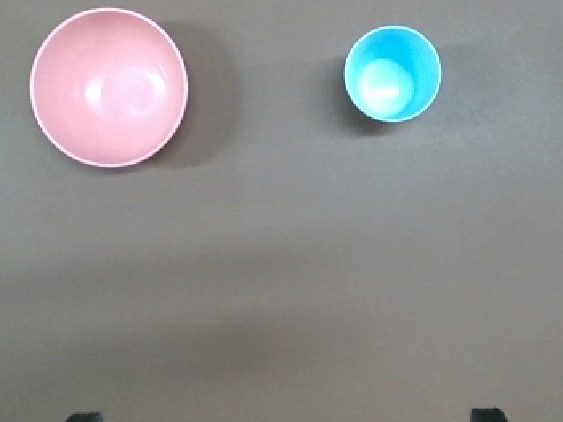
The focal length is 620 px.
Q1. What depth would a depth sensor at the camera report for the spot at (470, 348), in cm? Just the number.
A1. 57.2

Q2. What depth would a depth sensor at the camera report for the spot at (0, 117), in cm? Just the number.
A2. 59.7

Q3. What depth would a depth sensor at the camera report for the spot at (340, 31), in cm? Just the number.
A3. 56.1

Q4. What depth would a depth sensor at the camera report for the spot at (196, 233), in cm? Just the number.
A4. 58.8

Q5. What depth would a depth sensor at the camera report for the spot at (53, 138), in cm? Just the number.
A5. 55.0

Q6. What depth would a depth sensor at the camera report for the spot at (504, 267), in cm? Just the number.
A6. 56.4

Q7. Can you tell how far the spot at (541, 390) is from the camera, in cm? Just the number.
A7. 56.9

Q8. Say how far the spot at (470, 348) is from the spot at (53, 138). Give it in cm. Just the number.
A8. 42.0

